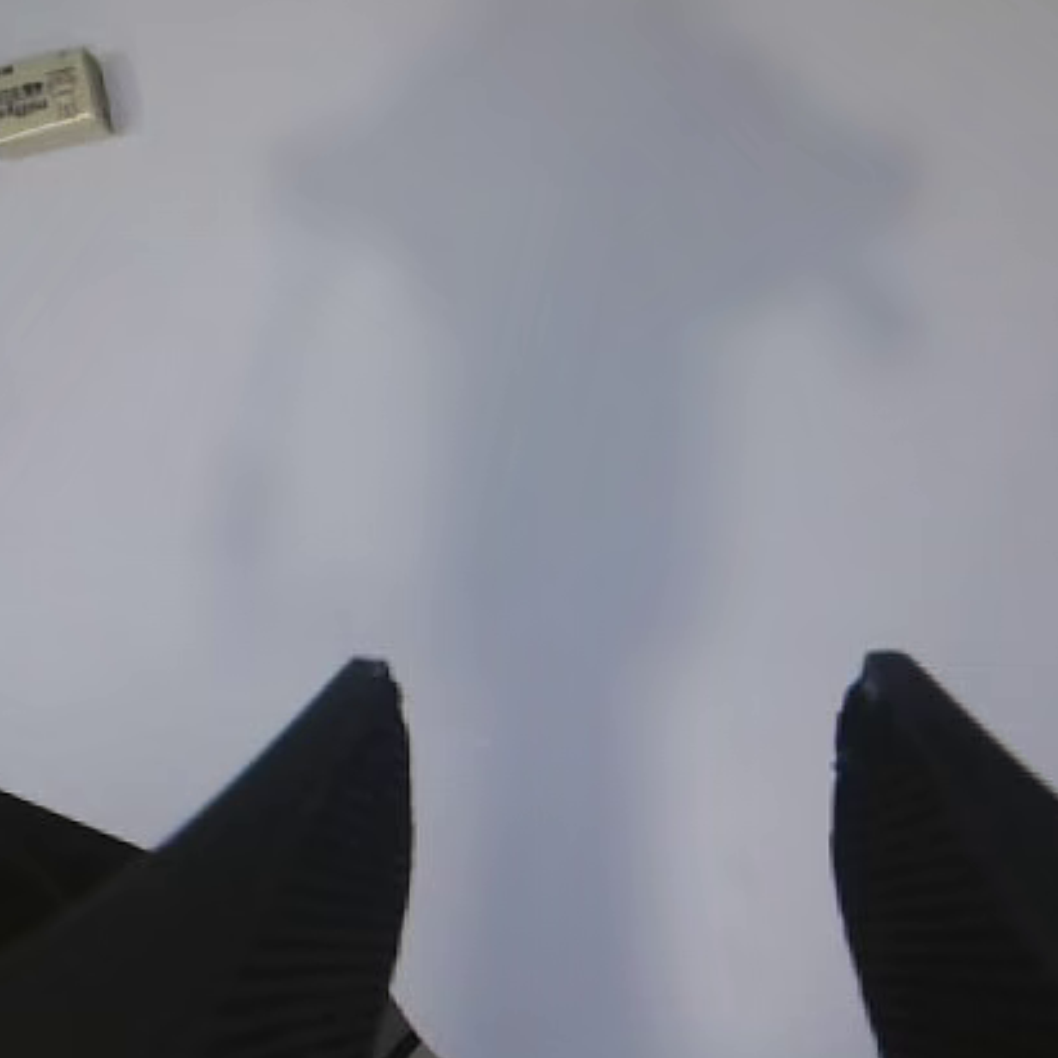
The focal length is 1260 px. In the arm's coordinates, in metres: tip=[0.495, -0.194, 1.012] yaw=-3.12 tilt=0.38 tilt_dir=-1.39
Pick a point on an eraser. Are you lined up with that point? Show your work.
Eraser: pixel (42, 104)
Where the gripper would land: (649, 479)
Gap right in the picture ≈ -0.162 m
Gap up in the picture ≈ 0.102 m
Picture right, in the arm's axes = (cos(yaw), sin(yaw)) = (cos(-3.12), sin(-3.12)) = (-1.000, -0.022)
Picture up, in the arm's axes = (-sin(yaw), cos(yaw)) = (0.022, -1.000)
Move = gap right × picture right + gap up × picture up = -0.162 × (-1.000, -0.022) + 0.102 × (0.022, -1.000) = (0.164, -0.098) m
New position = tip + move = (0.495, -0.194) + (0.164, -0.098) = (0.659, -0.292) m
Distance to move = √(0.164² + (-0.098)²) = 0.191 m
Lined up (within 0.02 m)? 0.191 ≥ 0.02, so no
